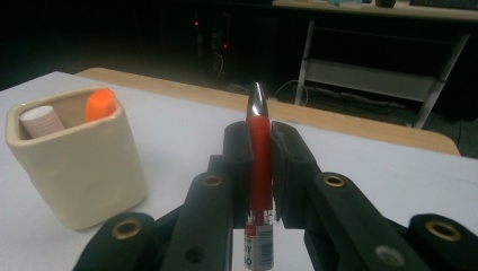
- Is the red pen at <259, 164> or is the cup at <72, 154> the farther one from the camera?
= cup
